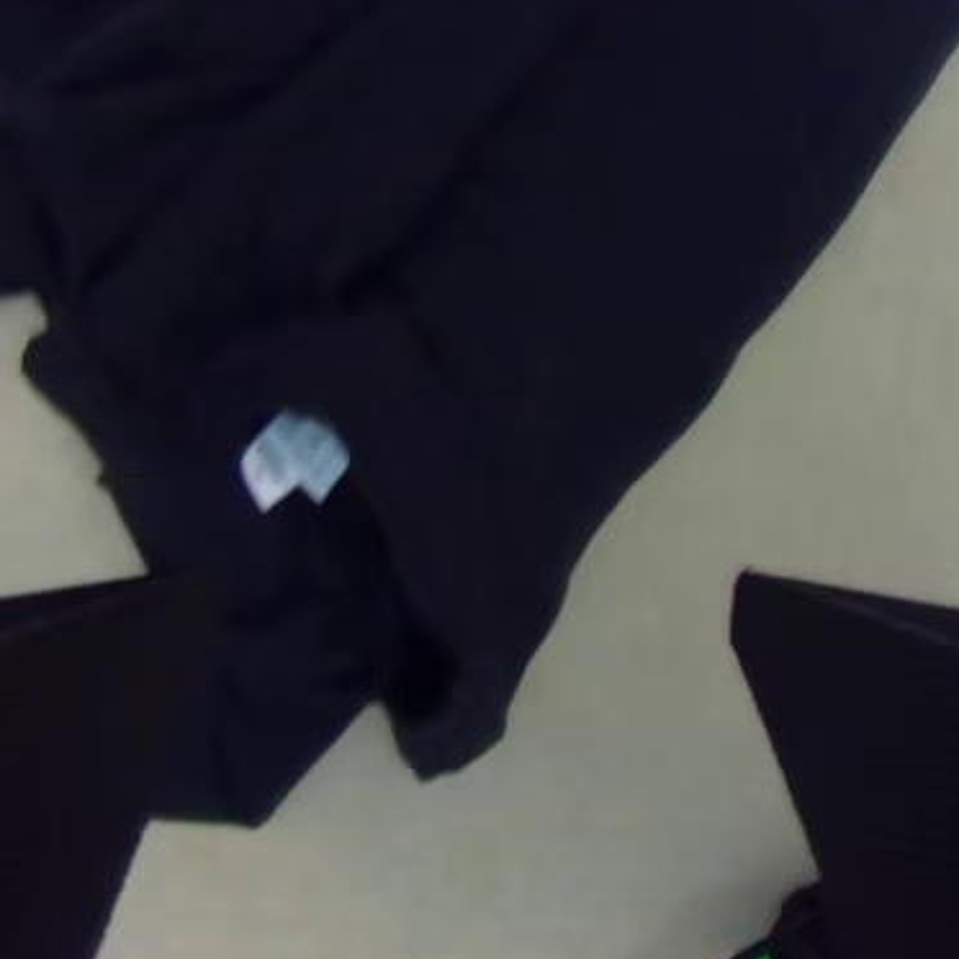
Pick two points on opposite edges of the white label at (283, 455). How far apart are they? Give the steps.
True size ~ 2.5 cm
Endpoints: (258, 430), (325, 497)
Size in pixels = sqrt((325 - 258)**2 + (497 - 430)**2) = 95 px
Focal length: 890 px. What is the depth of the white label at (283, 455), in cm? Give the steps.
Depth = focal length * true size / size in pixels = 890 * 2.5 / 95 = 23.4 cm
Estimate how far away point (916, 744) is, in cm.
6.6
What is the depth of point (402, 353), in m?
0.232
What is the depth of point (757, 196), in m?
0.253
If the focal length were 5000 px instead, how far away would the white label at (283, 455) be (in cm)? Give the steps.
Depth = focal length * true size / size in pixels = 5000 * 2.5 / 95 = 131.6 cm
